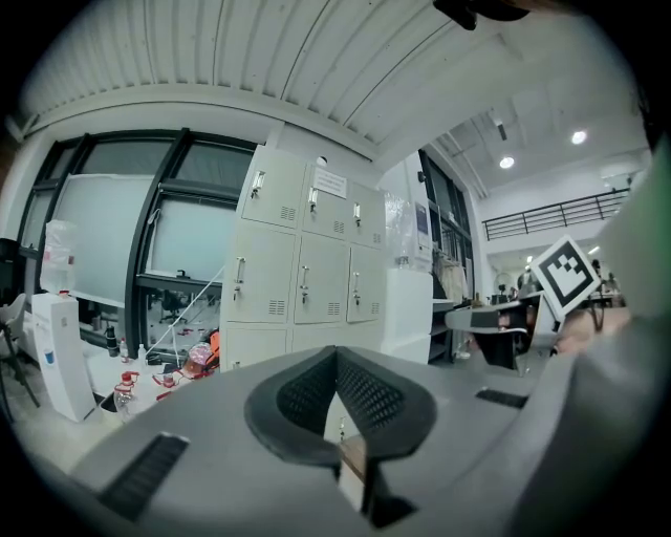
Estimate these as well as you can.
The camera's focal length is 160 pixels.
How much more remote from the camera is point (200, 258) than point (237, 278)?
50.9 cm
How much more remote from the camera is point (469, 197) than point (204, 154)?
315.3 cm
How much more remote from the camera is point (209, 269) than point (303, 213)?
36.3 cm
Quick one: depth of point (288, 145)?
125.6 cm
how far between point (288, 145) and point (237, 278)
136.8 cm
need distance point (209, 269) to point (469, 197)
714.6 cm
